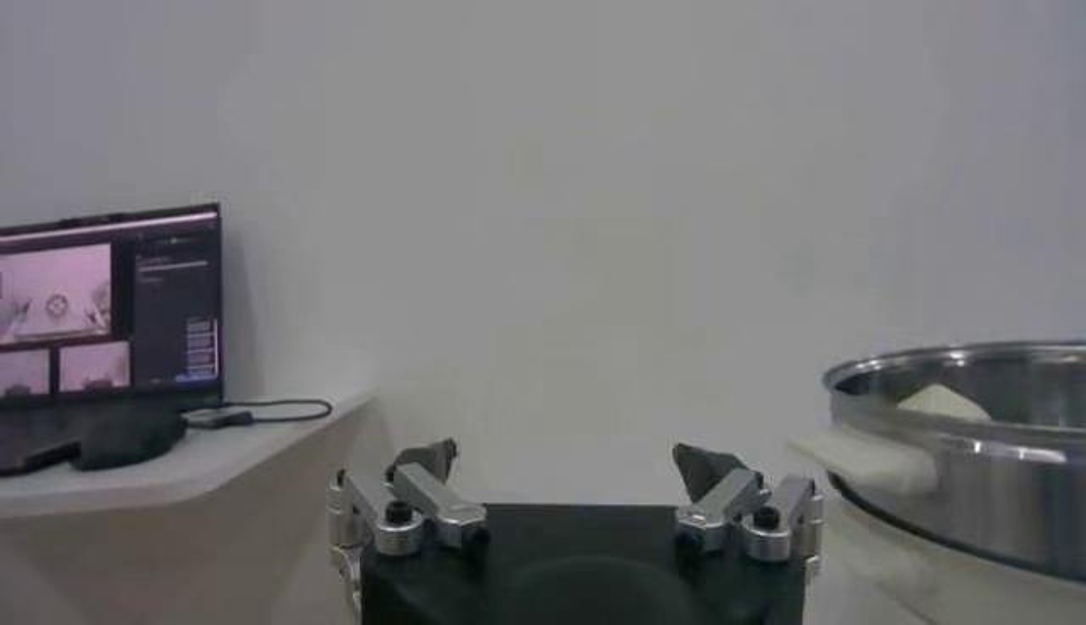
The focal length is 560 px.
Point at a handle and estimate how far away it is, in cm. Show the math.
Position in the image: (876, 462)
Opposite edges: (795, 439), (936, 481)
Span in the image = sqrt((936 - 795)^2 + (481 - 439)^2) = 147 px
Real span: about 8.3 cm
Depth = focal length * real span / span in the image = 560 * 8.3 / 147 = 31.6 cm
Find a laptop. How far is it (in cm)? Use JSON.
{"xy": [111, 279], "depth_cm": 70.5}
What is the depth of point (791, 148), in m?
0.66
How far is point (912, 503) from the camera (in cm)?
31.6
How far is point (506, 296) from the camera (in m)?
0.70
